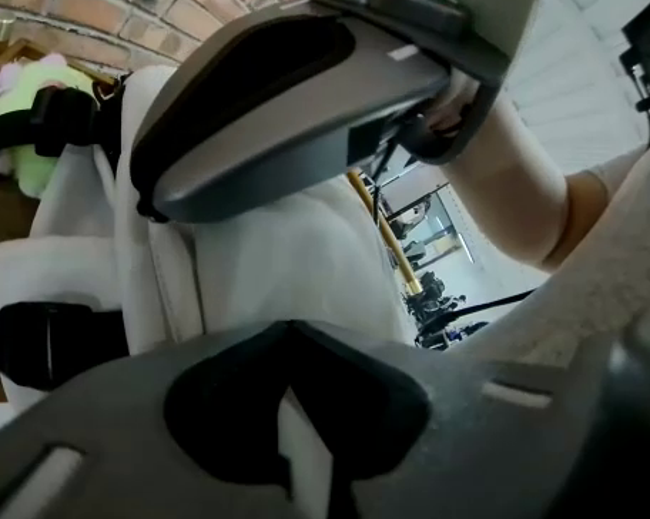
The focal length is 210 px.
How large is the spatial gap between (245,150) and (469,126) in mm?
89

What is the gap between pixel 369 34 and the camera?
51mm

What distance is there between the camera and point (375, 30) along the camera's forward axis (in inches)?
2.02

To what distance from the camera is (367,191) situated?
0.548 metres

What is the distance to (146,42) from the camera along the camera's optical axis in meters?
0.169

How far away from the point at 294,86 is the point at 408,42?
0.153 feet

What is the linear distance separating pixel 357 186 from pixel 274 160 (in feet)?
1.769

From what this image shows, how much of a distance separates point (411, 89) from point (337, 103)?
2.3 centimetres

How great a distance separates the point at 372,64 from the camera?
4.8 cm

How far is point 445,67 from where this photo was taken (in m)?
0.051

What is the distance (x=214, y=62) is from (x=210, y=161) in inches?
1.95

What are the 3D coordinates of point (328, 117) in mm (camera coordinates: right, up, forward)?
(2, 35, 46)

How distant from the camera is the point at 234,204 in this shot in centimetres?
5.9

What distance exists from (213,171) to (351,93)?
42 millimetres

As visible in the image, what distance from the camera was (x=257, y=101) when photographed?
0.046 m

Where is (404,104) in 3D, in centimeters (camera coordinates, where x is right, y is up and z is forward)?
(2.3, 4.1, 4.9)

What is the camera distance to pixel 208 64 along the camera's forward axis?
0.051 meters

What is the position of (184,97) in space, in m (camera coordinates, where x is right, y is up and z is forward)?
(-0.045, 0.052, 0.048)
